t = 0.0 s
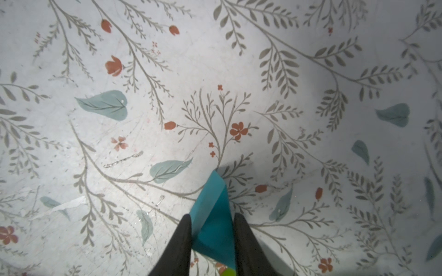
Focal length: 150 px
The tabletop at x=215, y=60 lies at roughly 0.112 metres from the camera.
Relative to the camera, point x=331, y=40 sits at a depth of 0.117 metres.
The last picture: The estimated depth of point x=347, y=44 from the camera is 0.119 metres.
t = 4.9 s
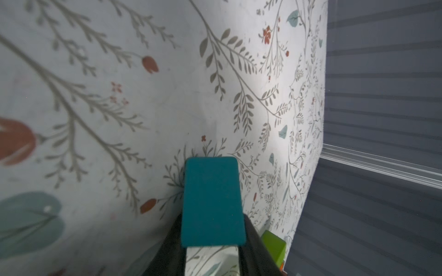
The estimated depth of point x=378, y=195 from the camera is 0.460 metres.
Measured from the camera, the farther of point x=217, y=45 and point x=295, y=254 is point x=295, y=254.
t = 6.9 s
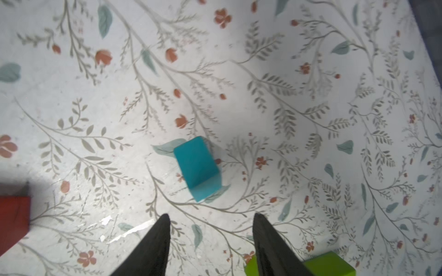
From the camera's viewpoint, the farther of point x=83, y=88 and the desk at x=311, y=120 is the desk at x=311, y=120.
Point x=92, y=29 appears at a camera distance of 0.117 metres.
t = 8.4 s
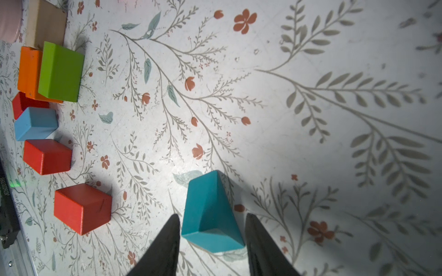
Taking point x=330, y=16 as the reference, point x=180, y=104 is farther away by 0.046 metres.
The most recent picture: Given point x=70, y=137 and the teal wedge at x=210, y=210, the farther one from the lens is point x=70, y=137.
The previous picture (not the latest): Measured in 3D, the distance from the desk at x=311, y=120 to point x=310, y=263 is 0.175 metres.
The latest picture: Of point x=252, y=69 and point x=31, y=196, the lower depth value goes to point x=252, y=69.
